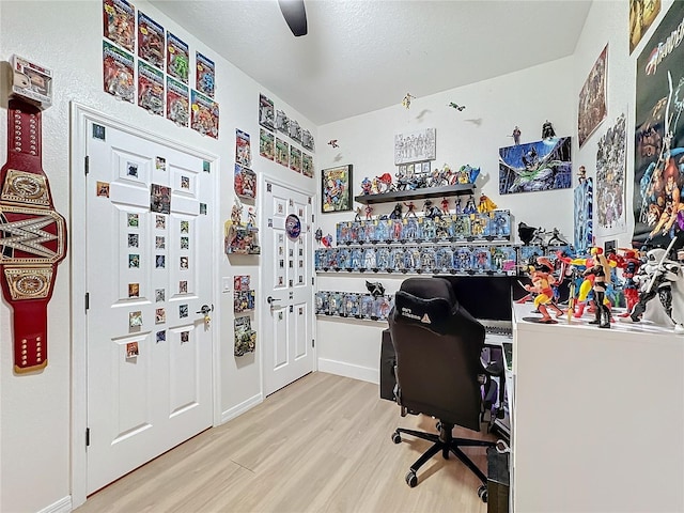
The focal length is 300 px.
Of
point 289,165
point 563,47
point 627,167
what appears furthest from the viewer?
point 289,165

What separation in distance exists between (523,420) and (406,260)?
2.16m

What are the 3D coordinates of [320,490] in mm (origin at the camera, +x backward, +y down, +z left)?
(-1714, 1343, 126)

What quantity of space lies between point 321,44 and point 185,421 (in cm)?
297

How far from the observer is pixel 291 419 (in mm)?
2482

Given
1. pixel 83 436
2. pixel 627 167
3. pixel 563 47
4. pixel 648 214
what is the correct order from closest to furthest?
pixel 648 214
pixel 627 167
pixel 83 436
pixel 563 47

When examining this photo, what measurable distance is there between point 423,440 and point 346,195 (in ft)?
8.05

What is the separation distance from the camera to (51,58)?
1547 millimetres

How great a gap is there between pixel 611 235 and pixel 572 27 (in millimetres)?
1646

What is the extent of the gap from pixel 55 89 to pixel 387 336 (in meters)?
2.66

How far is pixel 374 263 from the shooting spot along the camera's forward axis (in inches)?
125

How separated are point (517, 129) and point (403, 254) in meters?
1.49

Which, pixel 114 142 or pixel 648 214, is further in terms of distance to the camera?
pixel 114 142

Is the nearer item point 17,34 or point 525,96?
point 17,34

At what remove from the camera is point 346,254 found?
334 centimetres

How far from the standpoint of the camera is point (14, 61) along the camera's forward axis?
1377mm

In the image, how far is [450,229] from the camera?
2803 mm

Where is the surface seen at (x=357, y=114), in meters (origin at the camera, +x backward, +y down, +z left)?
(-3.39, -1.61, -0.18)

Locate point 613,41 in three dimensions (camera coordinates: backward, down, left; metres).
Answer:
(-1.50, -1.08, -1.36)

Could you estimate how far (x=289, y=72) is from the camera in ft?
8.61

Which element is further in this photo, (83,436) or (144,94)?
(144,94)

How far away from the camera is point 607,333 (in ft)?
2.68

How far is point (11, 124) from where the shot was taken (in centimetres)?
140
